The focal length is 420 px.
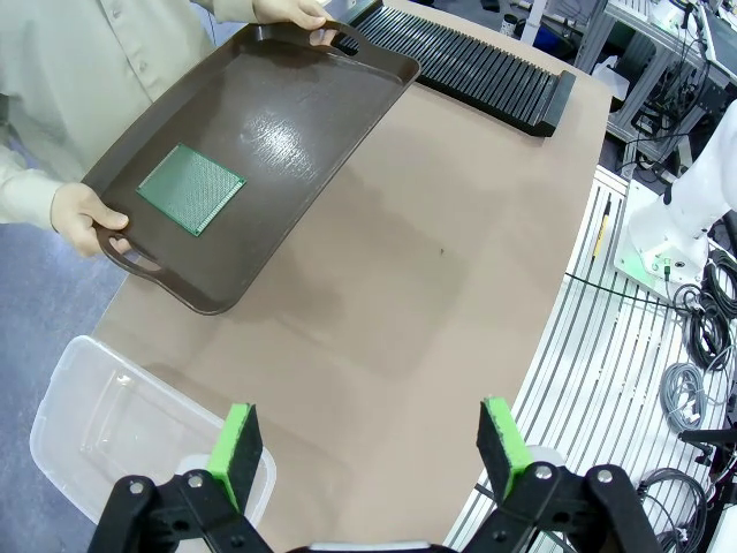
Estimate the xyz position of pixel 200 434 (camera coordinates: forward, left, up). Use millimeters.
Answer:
(505, 226, -207)

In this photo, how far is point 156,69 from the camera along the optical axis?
47.8 cm

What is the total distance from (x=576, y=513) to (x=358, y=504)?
0.457m

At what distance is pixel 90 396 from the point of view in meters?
0.499

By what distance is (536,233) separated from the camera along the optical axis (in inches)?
24.13

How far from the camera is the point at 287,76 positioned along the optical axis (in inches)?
20.08

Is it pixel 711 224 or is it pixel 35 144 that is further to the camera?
pixel 711 224

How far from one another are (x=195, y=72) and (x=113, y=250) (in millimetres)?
275

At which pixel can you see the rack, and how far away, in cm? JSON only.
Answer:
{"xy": [483, 72], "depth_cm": 71.3}

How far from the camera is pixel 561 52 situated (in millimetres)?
1957

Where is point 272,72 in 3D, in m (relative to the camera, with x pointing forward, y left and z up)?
(0.515, 0.133, 0.290)

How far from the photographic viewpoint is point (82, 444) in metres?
0.482

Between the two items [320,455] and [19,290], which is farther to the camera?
[19,290]

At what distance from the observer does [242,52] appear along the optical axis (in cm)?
53.4

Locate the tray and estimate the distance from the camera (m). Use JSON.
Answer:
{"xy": [289, 126], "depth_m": 0.476}

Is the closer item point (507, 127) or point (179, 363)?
point (179, 363)

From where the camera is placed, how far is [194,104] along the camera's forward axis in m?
0.500

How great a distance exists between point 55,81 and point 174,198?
238 mm

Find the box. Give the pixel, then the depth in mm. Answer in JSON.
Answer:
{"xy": [105, 433], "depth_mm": 496}

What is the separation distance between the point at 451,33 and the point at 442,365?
670mm
